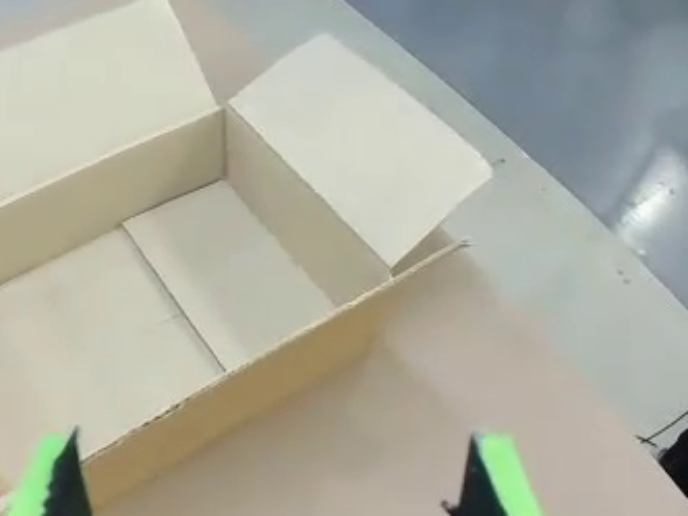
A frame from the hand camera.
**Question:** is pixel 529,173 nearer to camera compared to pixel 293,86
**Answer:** Nope

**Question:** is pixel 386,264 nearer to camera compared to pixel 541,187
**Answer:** Yep

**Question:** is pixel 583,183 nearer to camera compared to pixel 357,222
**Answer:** Nope

